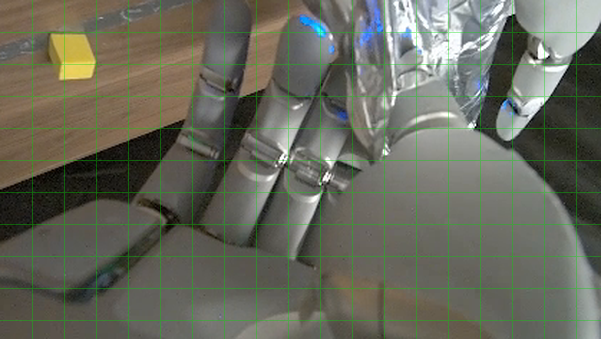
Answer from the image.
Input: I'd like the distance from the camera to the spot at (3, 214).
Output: I'd estimate 46.3 cm.
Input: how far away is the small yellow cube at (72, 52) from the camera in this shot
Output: 26.5 cm from the camera.
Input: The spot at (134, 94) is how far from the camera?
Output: About 39.3 cm.
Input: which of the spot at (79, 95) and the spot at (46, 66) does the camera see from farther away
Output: The spot at (79, 95), I'd say.
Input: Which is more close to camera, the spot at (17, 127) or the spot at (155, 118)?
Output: The spot at (17, 127), I think.
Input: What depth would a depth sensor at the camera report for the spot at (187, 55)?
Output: The depth is 37.3 cm.
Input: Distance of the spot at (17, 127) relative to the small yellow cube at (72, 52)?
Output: 15.2 cm
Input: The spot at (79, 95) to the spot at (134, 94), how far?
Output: approx 6.0 cm
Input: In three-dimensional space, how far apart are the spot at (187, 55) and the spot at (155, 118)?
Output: The distance is about 14.4 cm.
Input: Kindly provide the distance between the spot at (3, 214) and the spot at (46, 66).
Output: ~30.8 cm
